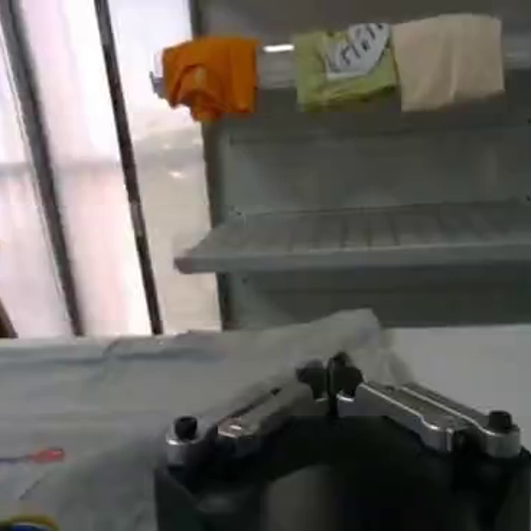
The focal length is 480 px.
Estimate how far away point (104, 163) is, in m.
1.619
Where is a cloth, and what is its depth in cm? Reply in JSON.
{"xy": [449, 45], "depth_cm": 86.2}
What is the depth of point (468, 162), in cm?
125.9
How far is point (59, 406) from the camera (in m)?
0.366
